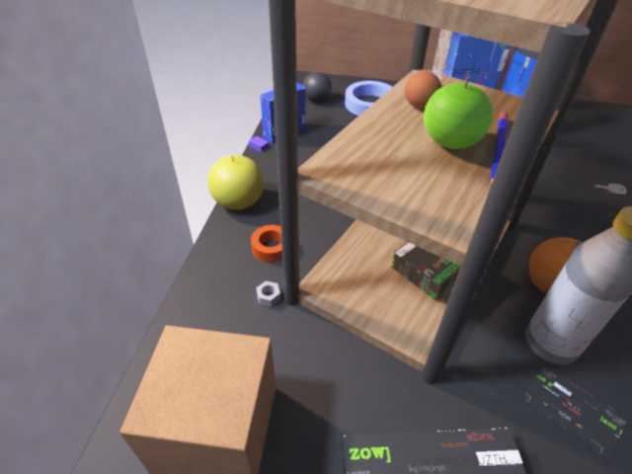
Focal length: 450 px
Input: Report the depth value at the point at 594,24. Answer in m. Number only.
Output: 0.444
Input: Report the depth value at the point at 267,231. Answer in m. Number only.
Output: 0.605
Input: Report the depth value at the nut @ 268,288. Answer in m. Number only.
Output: 0.550
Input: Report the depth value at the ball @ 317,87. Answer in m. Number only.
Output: 0.847
